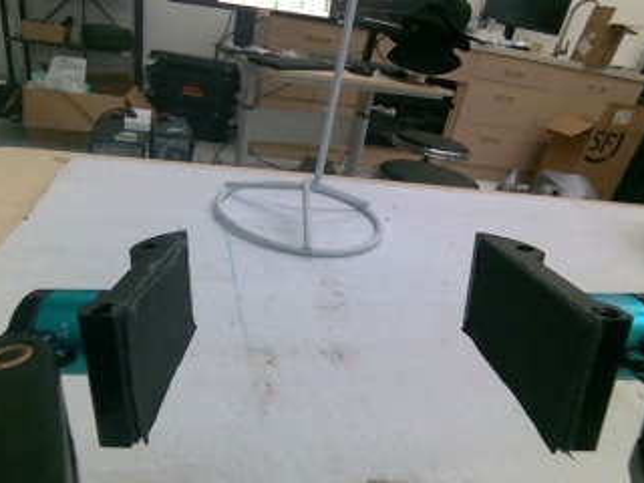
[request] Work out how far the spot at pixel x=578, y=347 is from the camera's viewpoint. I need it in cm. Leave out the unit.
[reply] 7.4
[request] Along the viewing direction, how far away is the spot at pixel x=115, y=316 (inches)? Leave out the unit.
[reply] 2.5
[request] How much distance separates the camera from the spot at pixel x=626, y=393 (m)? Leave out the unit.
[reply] 0.239
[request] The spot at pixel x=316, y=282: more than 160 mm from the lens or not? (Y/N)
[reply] Y
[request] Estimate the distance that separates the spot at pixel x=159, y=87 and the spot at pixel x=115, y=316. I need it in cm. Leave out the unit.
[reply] 280.5
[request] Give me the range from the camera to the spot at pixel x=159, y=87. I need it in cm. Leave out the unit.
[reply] 253.8
